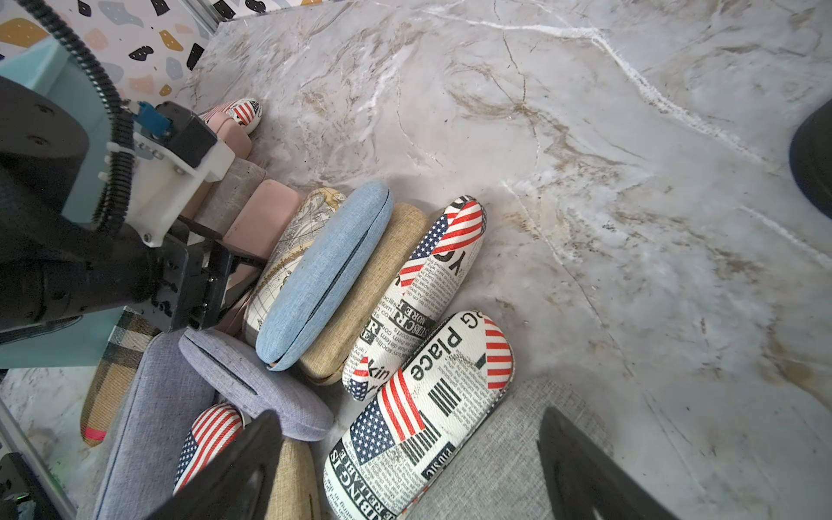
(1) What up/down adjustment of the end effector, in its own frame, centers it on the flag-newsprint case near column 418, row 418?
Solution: Down: 8 cm
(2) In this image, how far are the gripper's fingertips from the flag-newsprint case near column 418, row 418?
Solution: Around 11 cm
